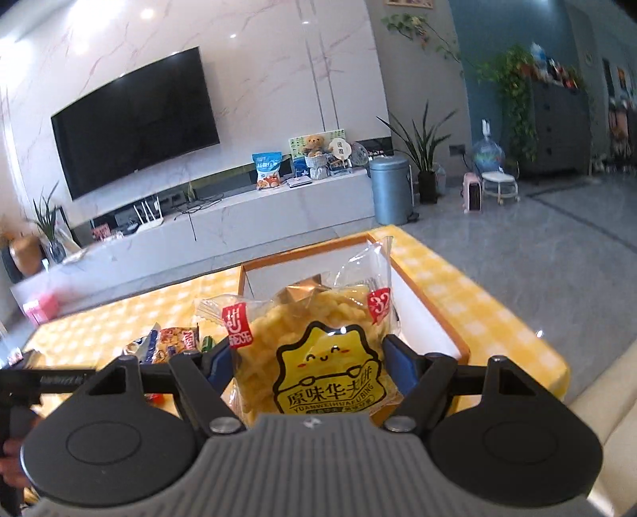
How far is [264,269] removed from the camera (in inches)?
18.91

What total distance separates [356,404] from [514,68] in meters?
2.826

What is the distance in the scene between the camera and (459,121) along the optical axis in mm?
1992

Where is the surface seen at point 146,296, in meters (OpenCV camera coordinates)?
(-0.440, 0.073, 0.697)

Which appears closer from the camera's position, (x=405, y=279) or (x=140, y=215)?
(x=405, y=279)

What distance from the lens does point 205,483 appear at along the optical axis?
3.8 centimetres

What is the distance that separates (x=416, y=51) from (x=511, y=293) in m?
1.865

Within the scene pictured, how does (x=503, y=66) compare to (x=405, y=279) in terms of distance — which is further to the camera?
(x=503, y=66)

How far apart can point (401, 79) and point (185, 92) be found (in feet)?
4.929

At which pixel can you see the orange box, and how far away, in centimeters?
[458, 338], 25.3 centimeters

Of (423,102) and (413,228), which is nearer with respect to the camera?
(413,228)

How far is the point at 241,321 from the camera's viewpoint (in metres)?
0.115

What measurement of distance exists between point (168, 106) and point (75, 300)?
5.256 feet

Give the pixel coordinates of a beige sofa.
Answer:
[597,406]

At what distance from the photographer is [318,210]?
187.6cm

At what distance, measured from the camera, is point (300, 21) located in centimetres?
149.8

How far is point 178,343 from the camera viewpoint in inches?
16.30

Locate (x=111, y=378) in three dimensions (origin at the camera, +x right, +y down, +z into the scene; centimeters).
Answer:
(-6.1, 3.3, 7.1)

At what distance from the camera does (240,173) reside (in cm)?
192.9
